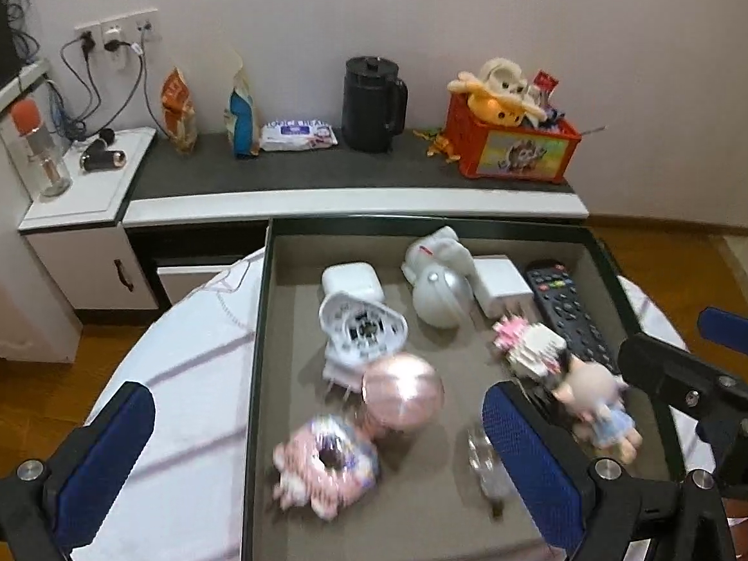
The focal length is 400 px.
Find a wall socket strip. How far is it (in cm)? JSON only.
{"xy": [137, 26], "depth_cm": 80.1}
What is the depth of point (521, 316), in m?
0.282
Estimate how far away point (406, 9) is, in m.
0.826
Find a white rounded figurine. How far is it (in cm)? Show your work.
Pixel: (444, 298)
Endpoints: (431, 325), (455, 271)
Apparent size = √((455 - 431)² + (325 - 271)²) = 59 px
Actual size ≈ 4.2 cm
Distance = focal length · actual size / apparent size = 400 · 4.2 / 59 = 28.5 cm
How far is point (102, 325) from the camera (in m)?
1.130
